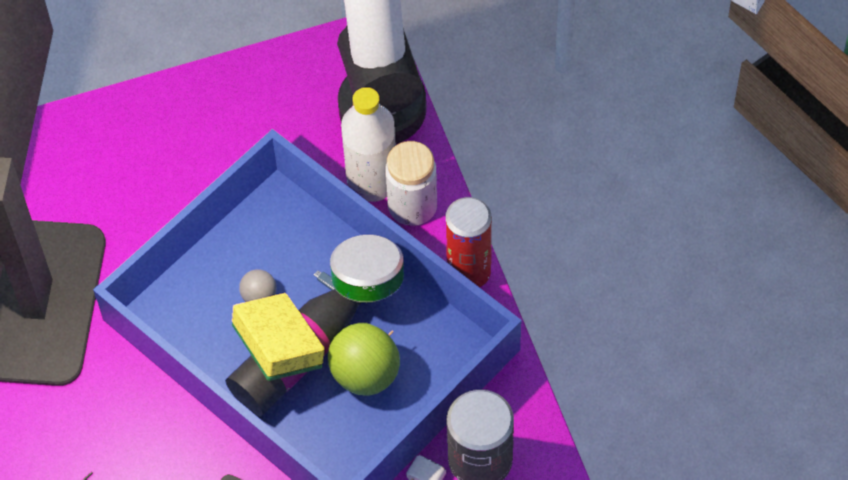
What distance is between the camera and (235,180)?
8.607 feet

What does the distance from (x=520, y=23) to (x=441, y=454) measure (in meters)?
1.596

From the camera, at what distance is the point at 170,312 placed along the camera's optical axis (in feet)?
8.510

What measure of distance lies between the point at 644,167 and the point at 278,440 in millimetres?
1506

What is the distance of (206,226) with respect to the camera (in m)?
2.637

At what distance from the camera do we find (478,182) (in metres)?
3.776

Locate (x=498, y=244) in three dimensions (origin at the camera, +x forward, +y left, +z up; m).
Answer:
(3.711, -0.127, -0.008)

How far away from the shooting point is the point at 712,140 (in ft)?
12.500

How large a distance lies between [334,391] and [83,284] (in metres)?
0.337

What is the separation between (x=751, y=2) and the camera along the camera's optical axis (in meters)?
2.651

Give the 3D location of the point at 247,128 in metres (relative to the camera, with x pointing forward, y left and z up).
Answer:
(2.730, 0.222, 0.140)

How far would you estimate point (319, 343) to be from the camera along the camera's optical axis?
247.9 cm

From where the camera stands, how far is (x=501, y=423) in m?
2.392

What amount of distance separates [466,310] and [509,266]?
1124 millimetres

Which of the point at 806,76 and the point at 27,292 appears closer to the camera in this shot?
the point at 27,292

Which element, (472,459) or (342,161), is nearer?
(472,459)

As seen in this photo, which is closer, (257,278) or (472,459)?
(472,459)
